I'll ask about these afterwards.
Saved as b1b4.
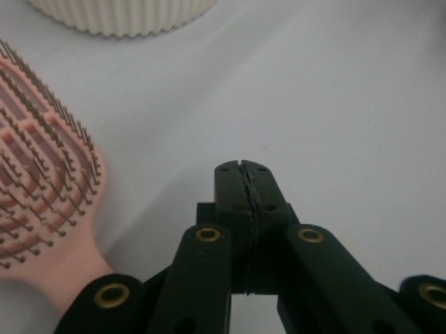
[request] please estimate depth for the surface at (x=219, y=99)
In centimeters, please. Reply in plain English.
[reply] From the viewpoint of this photo, the surface at (x=219, y=99) is 17.4 centimetres away.
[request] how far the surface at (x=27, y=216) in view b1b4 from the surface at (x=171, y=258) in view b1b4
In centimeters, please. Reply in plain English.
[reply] A straight line from the surface at (x=27, y=216) in view b1b4 to the surface at (x=171, y=258) in view b1b4 would be 6.0 centimetres long.
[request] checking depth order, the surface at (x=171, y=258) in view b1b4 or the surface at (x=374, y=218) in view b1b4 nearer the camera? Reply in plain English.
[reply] Out of the surface at (x=171, y=258) in view b1b4 and the surface at (x=374, y=218) in view b1b4, closest to the camera is the surface at (x=171, y=258) in view b1b4.
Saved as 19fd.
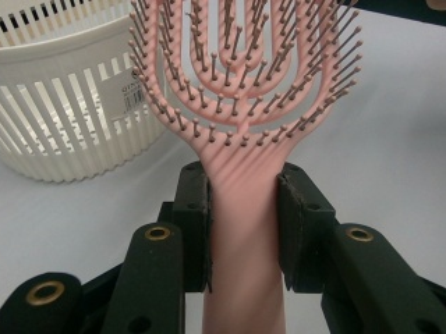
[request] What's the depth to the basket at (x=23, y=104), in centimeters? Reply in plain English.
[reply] In this image, the depth of the basket at (x=23, y=104) is roughly 15.5 centimetres.
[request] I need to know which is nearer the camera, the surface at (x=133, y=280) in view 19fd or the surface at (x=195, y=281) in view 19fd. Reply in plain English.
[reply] Of the surface at (x=133, y=280) in view 19fd and the surface at (x=195, y=281) in view 19fd, the shallower in depth is the surface at (x=133, y=280) in view 19fd.
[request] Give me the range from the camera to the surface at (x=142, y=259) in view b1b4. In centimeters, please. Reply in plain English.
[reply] Seen from the camera, the surface at (x=142, y=259) in view b1b4 lies at a depth of 12.7 centimetres.
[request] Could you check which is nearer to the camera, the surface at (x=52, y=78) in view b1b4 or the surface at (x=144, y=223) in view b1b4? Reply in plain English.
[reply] When the surface at (x=52, y=78) in view b1b4 and the surface at (x=144, y=223) in view b1b4 are compared by distance to the camera, the closer is the surface at (x=144, y=223) in view b1b4.
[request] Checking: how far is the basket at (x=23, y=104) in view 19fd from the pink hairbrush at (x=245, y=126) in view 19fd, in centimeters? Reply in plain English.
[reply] A straight line from the basket at (x=23, y=104) in view 19fd to the pink hairbrush at (x=245, y=126) in view 19fd would be 13.5 centimetres long.
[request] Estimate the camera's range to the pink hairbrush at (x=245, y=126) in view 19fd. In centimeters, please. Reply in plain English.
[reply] Looking through the camera, the pink hairbrush at (x=245, y=126) in view 19fd is about 8.4 centimetres away.
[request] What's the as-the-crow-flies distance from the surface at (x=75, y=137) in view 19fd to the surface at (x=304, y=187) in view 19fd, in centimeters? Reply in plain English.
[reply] Between the surface at (x=75, y=137) in view 19fd and the surface at (x=304, y=187) in view 19fd, the distance is 14.9 centimetres.
